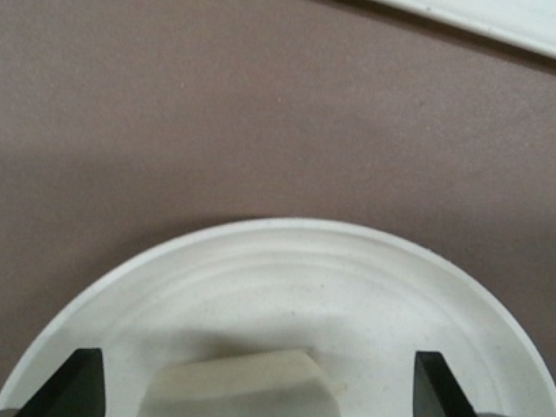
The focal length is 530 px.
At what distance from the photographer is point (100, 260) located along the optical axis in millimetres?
186

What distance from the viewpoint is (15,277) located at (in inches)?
7.27

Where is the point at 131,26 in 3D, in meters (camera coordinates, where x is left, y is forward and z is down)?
(0.050, 0.177, -0.062)

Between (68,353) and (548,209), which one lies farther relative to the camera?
(548,209)

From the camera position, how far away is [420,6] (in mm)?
177

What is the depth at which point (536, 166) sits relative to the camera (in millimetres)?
193

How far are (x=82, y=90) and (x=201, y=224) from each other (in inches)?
2.39

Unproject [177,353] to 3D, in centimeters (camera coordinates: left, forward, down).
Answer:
(3.4, 18.4, 5.0)

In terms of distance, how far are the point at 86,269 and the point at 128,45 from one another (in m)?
0.078

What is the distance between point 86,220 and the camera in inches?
7.24

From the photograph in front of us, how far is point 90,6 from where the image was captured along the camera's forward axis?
6.92 inches

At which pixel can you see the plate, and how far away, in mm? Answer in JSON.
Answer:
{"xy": [451, 301], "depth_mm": 182}

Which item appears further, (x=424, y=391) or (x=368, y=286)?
(x=368, y=286)

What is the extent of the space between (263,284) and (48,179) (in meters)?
0.082

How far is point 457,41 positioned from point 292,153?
72 millimetres

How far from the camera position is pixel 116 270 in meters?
0.167

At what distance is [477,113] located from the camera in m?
0.189

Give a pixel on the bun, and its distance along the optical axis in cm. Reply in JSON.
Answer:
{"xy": [240, 379], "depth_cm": 17.0}
